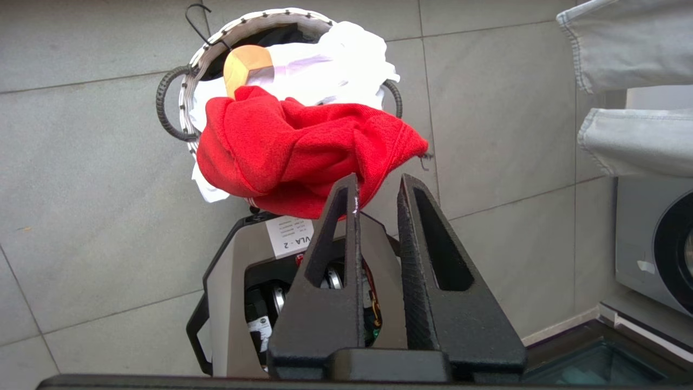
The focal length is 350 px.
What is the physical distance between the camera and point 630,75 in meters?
0.624

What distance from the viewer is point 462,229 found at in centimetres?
128.9

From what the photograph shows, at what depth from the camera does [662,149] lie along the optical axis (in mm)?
602

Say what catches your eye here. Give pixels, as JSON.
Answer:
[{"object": "laundry basket", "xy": [187, 82]}, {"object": "washing machine", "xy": [655, 238]}, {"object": "red garment", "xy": [292, 147]}, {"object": "wooden hanger", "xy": [246, 59]}]

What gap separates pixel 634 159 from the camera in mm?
662

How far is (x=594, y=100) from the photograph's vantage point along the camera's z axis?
51.27 inches

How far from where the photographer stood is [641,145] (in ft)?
2.069

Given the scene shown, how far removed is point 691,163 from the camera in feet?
1.877
